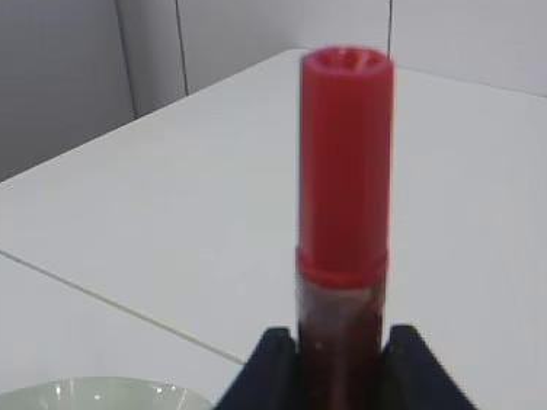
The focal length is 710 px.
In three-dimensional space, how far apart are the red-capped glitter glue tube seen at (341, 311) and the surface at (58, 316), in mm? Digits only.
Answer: 510
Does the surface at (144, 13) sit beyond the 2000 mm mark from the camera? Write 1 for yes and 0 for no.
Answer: 0
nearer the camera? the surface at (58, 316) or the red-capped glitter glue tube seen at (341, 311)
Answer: red-capped glitter glue tube seen at (341, 311)
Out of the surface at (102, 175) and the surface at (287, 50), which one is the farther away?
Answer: surface at (287, 50)
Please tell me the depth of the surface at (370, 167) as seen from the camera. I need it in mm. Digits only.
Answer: 94
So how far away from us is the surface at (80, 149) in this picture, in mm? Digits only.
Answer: 843
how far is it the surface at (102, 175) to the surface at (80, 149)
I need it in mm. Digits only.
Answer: 76
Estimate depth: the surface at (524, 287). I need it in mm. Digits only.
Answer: 563
